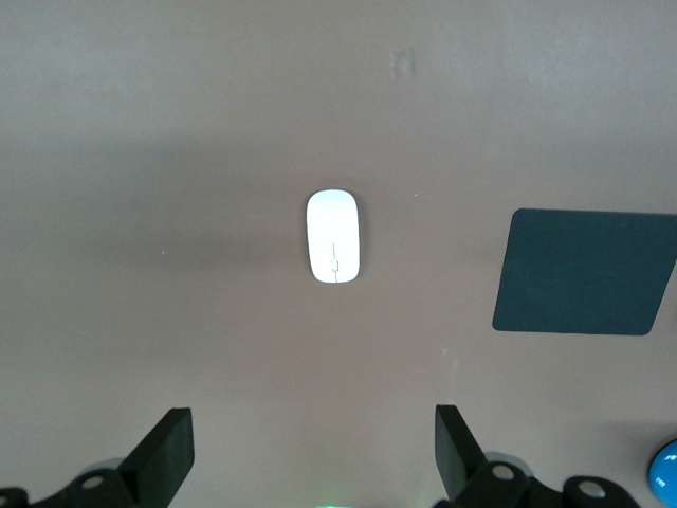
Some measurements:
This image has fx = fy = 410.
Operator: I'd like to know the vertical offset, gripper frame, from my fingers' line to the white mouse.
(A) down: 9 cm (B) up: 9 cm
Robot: (B) up: 9 cm
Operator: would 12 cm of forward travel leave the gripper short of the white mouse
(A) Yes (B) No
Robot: (A) Yes
